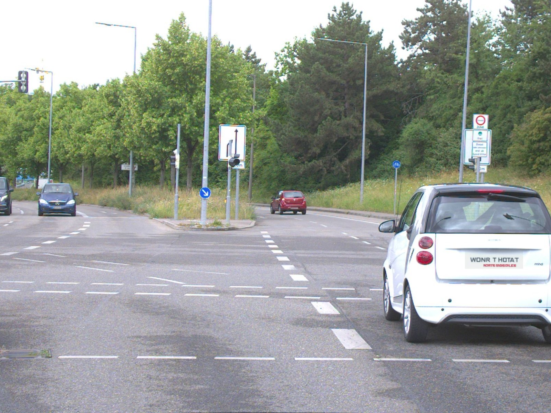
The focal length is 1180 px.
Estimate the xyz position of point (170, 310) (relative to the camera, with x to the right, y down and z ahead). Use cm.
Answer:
(-125, 124, 1410)

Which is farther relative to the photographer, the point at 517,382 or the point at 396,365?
the point at 396,365

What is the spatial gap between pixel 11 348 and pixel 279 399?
125 inches

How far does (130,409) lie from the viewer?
7997mm

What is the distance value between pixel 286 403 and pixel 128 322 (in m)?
4.75

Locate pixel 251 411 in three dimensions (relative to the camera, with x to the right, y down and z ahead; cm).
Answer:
(-16, 138, 799)

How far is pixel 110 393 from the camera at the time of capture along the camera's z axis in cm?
859

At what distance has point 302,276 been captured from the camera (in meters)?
20.6

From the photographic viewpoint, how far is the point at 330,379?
9329mm

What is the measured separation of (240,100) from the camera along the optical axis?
62224 millimetres

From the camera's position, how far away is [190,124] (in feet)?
200

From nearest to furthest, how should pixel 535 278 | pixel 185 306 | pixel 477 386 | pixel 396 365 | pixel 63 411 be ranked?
pixel 63 411 < pixel 477 386 < pixel 396 365 < pixel 535 278 < pixel 185 306

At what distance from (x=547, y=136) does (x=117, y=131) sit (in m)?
27.9

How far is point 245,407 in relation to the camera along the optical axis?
8.12m

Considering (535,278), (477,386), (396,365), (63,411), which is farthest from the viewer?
(535,278)

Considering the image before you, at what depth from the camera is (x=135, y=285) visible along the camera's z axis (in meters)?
18.1

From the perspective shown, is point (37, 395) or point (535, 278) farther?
point (535, 278)

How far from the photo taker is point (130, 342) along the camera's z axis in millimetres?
11305

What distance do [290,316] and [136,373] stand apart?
4485 mm

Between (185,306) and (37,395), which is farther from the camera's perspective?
(185,306)

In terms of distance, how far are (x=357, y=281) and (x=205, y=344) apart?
8501mm

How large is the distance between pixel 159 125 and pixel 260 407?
5301 centimetres

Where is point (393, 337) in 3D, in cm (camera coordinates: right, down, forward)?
(120, 131, 1195)
